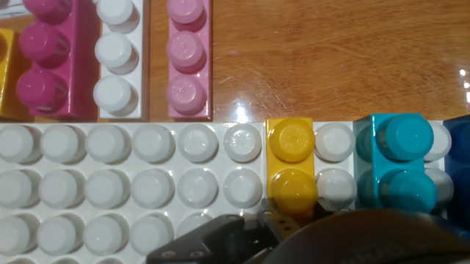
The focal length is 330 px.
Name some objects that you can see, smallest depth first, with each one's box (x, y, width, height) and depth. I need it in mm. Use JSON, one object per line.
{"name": "blue toy brick", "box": [354, 114, 83, 99], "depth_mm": 193}
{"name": "white toy brick", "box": [313, 122, 44, 89], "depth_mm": 225}
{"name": "magenta toy brick", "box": [17, 0, 84, 120], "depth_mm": 228}
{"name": "white toy brick", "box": [424, 121, 30, 97], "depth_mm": 230}
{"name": "magenta toy brick", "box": [167, 0, 45, 120], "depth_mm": 234}
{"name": "white toy brick", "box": [94, 0, 57, 120], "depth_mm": 234}
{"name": "white building block baseplate", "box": [0, 123, 266, 141], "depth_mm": 235}

